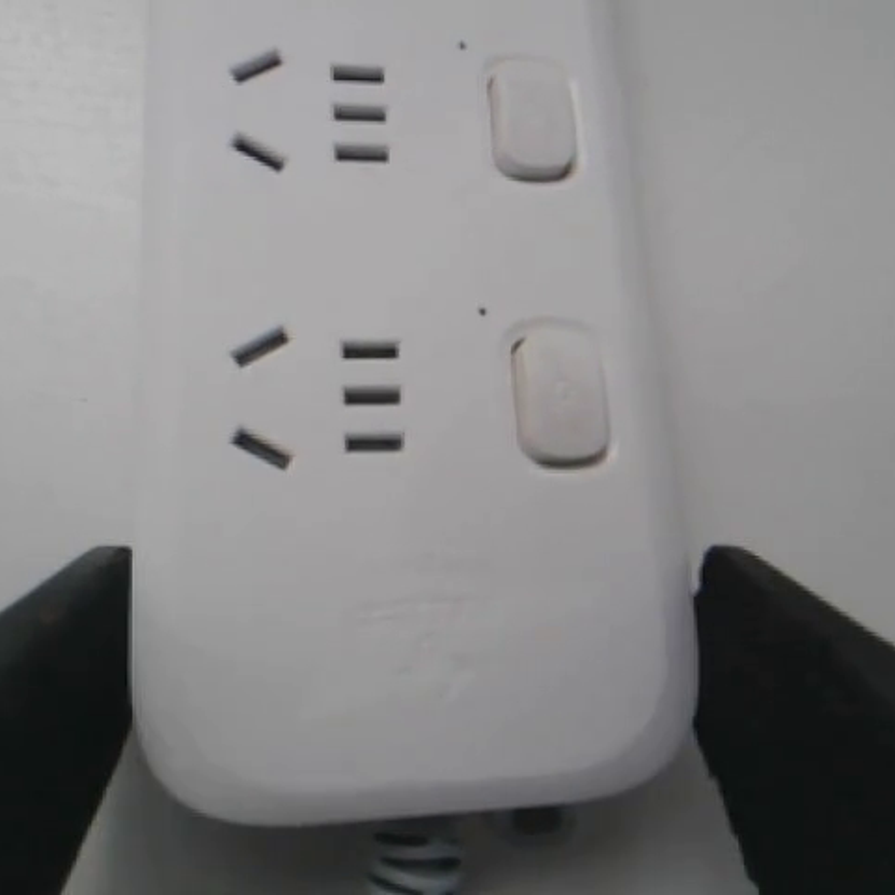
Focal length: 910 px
The gripper-frame vertical offset from the gripper line to the power strip at x=399, y=468 comes out to 2.3 centimeters up.
For the fingertips to be even with the power strip at x=399, y=468, the arm must advance 0.7 centimeters.
The left/right displacement of the power strip at x=399, y=468 relative to the tool tip is 0.3 centimeters left.
